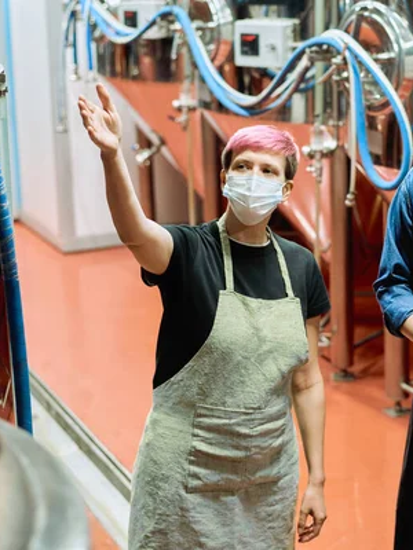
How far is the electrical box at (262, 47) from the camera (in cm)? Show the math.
Edges: (233, 44), (295, 44)
Real span ≈ 21.8 cm
Span in pixels = 295 − 233 = 62 px
Focal length ≈ 1090 px
Depth = focal length × real span / span in pixels = 1090 × 21.8 / 62 = 383.3 cm
